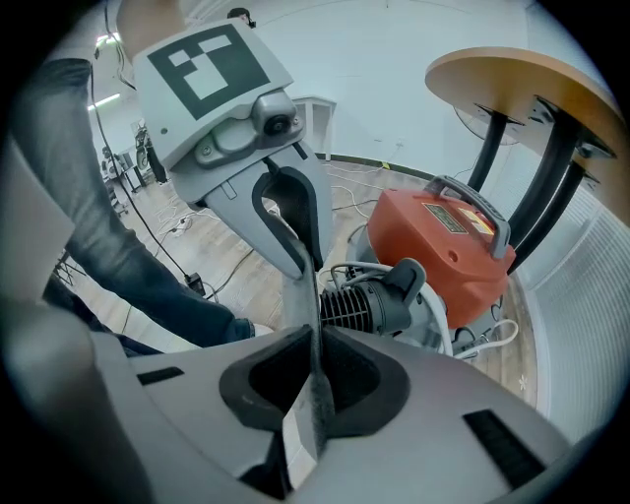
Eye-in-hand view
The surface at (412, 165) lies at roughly 146.9 cm from the camera.
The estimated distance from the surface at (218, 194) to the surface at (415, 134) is 204.2 cm.
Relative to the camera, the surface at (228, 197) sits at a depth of 8.8 cm.
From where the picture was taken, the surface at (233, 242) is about 75.1 cm away.
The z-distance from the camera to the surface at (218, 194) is 8.4 cm.
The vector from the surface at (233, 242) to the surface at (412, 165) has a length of 203.0 cm.
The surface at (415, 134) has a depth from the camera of 119.9 cm.
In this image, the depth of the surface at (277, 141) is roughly 9.1 cm.
